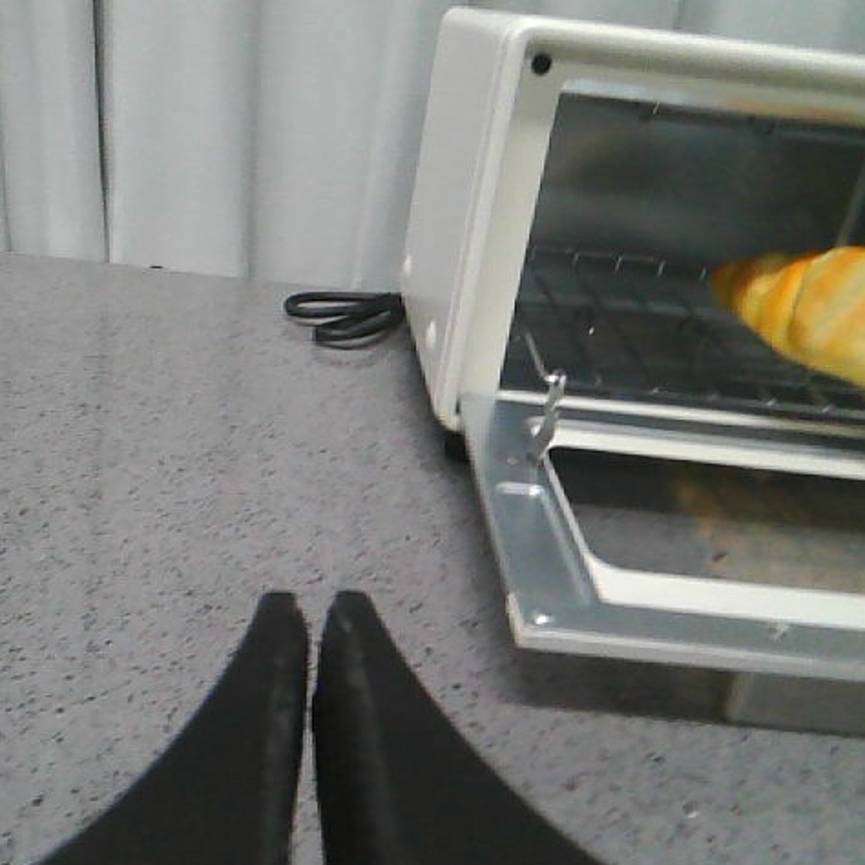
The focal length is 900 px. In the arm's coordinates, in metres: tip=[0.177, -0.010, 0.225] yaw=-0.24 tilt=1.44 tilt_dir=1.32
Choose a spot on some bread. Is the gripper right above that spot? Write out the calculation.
Bread: pixel (825, 309)
Spot straight below the gripper: below the image
Error right in the image ≈ 0.222 m
Error up in the image ≈ 0.266 m
Image right, in the arm's axes = (cos(yaw), sin(yaw)) = (cos(-0.24), sin(-0.24)) = (0.971, -0.238)
Image up, in the arm's axes = (-sin(yaw), cos(yaw)) = (0.238, 0.971)
Move = error right * image right + error up * image up = 0.222 * (0.971, -0.238) + 0.266 * (0.238, 0.971) = (0.279, 0.205) m
Target = tip + move = (0.177, -0.010) + (0.279, 0.205) = (0.456, 0.195) m
Length of the move = sqrt(0.279^2 + 0.205^2) = 0.346 m
Lined up (within 0.02 m)? 0.346 >= 0.02, so no
